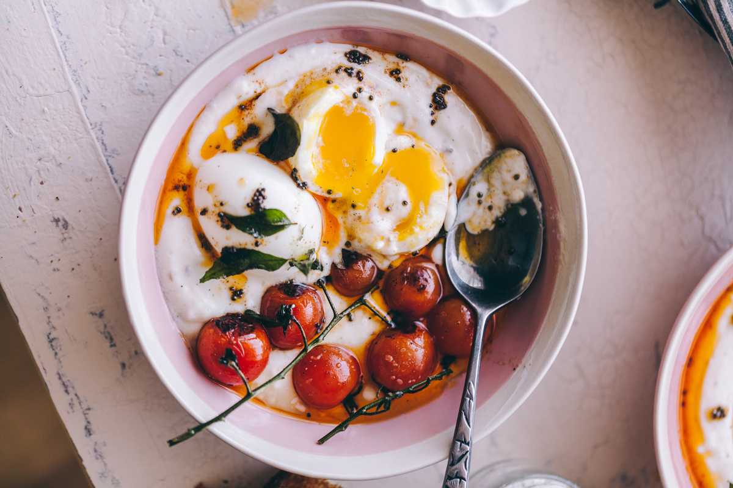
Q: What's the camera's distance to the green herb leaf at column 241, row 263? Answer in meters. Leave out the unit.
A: 0.212
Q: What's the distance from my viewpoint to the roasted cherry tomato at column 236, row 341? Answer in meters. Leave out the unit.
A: 0.204
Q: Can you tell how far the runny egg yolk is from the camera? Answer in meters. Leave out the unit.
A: 0.217
